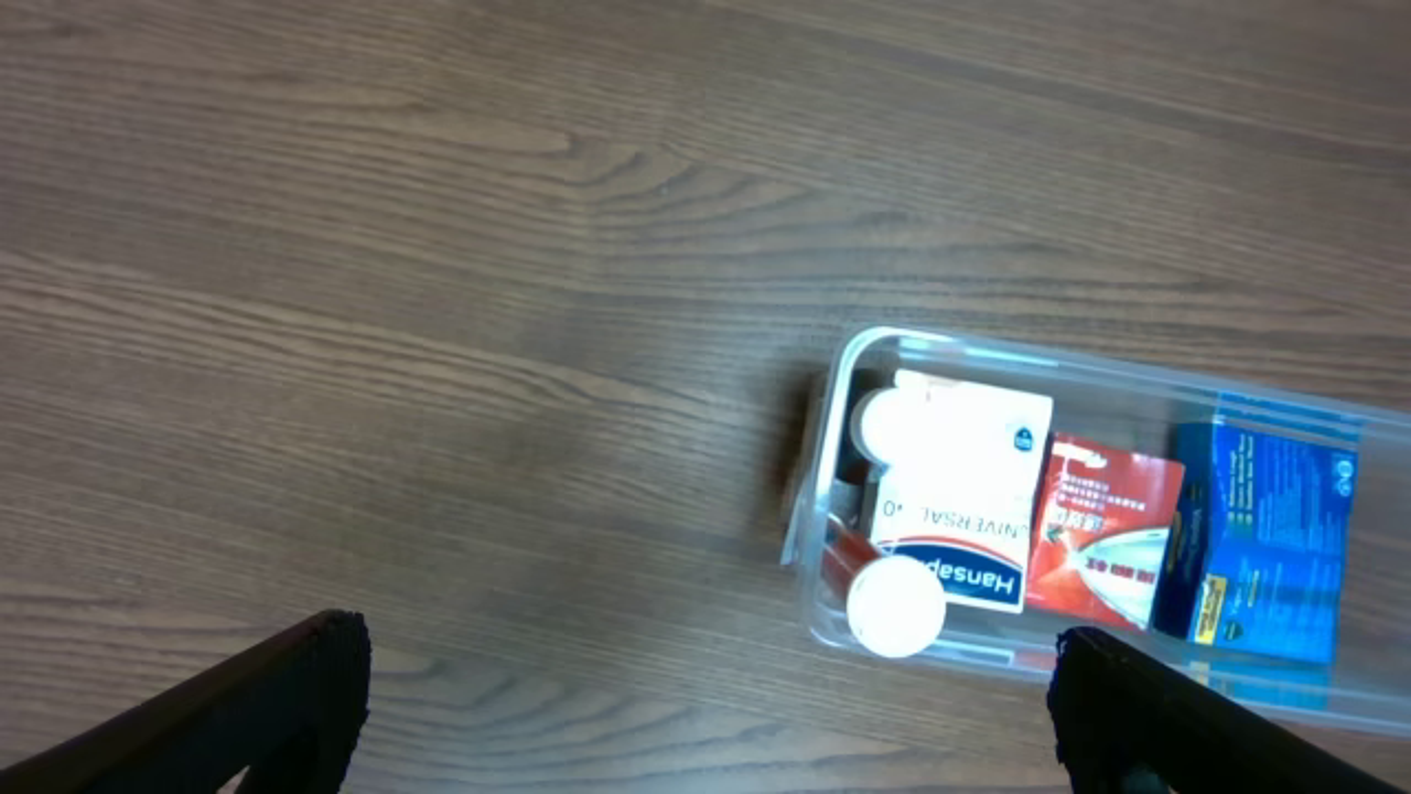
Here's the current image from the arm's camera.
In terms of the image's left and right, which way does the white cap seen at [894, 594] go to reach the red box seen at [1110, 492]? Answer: right
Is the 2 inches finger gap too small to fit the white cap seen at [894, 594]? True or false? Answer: false
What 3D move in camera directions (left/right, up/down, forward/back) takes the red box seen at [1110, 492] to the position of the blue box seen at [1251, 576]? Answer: 2.8 inches to the right / 1.6 inches down / 0.1 inches back
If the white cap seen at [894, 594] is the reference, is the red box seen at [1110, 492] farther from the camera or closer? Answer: farther
